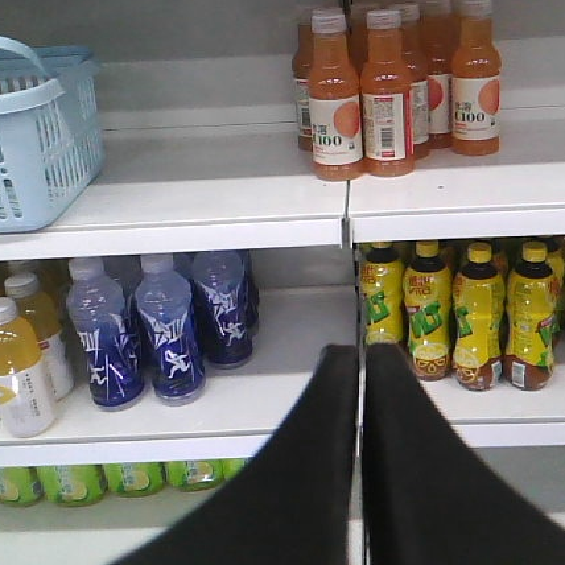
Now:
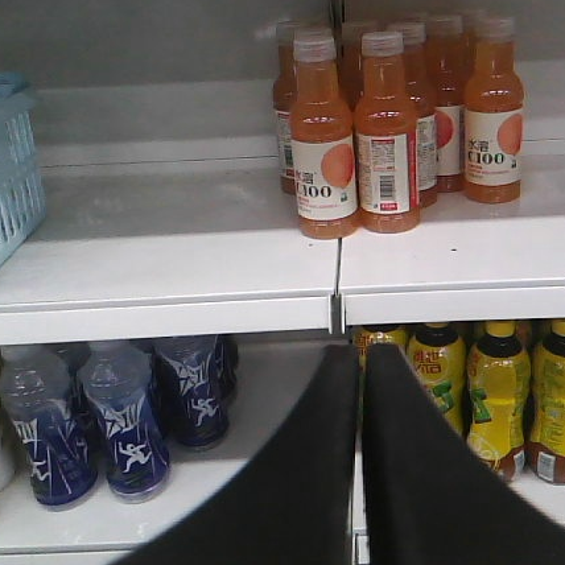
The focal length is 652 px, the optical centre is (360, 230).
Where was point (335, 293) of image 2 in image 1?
[345, 217]
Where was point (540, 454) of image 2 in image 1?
[513, 364]
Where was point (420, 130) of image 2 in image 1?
[414, 92]
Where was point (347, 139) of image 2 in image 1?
[355, 97]
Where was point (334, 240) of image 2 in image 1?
[343, 182]
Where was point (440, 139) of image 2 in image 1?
[431, 102]
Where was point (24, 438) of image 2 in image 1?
[87, 347]
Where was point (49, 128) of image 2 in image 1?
[105, 96]
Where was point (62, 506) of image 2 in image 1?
[116, 407]
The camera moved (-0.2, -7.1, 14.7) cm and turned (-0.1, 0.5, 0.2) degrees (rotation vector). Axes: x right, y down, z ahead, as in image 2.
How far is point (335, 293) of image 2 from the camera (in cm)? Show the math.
Match in image 1: (345, 217)
Lens distortion: small
Without the rotation = (345, 217) rotated by (0.1, -0.5, -0.2) degrees = (339, 216)
Parallax in y = 216 − 293 = -77 px
Pixels from centre = 216 − 230 = -14 px
Depth = (focal length × move down − pixels from centre × move ahead) / parallax = (652 × (-7.1) − (-14) × 14.7) / (-77) = (-4629.2 − (-205.8)) / (-77) = -4423.4 / (-77) = 57.4 cm
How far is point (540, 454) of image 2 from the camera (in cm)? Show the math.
Match in image 1: (513, 364)
Lens distortion: small
Without the rotation = (513, 364) rotated by (0.1, -0.5, -0.2) degrees = (507, 362)
Parallax in y = 362 − 454 = -92 px
Pixels from centre = 362 − 230 = 132 px
Depth = (focal length × move down − pixels from centre × move ahead) / parallax = (652 × (-7.1) − 132 × 14.7) / (-92) = (-4629.2 − 1940.4) / (-92) = -6569.6 / (-92) = 71.4 cm
